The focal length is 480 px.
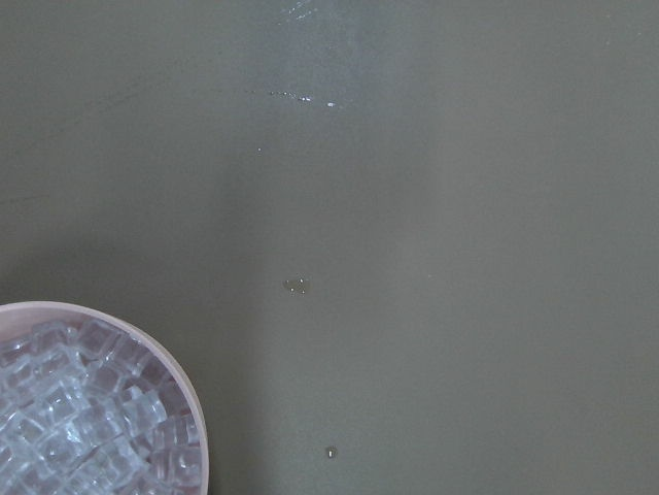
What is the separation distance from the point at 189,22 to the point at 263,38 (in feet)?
0.204

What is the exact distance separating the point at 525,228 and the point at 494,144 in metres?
0.075

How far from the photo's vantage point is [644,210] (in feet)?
1.332

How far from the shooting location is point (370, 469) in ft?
1.236

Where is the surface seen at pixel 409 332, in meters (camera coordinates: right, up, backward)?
(0.064, -0.070, -0.387)

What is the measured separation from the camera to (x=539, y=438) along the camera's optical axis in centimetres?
38.6

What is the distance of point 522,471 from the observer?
15.08 inches

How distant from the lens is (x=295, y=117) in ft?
1.302

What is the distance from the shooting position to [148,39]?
0.395m

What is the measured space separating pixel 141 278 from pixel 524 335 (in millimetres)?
314

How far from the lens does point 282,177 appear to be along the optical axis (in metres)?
0.392

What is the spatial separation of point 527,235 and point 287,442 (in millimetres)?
259

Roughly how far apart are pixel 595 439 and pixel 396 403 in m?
0.167

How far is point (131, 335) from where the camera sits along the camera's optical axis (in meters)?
0.288

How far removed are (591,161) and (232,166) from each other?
0.999 feet

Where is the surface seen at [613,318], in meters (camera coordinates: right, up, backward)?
(0.236, -0.060, -0.397)

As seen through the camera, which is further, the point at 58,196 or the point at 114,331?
the point at 58,196

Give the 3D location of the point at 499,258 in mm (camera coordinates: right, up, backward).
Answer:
(141, -10, -396)

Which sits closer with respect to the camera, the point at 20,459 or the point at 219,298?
the point at 20,459

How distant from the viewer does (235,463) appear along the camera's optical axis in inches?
14.63
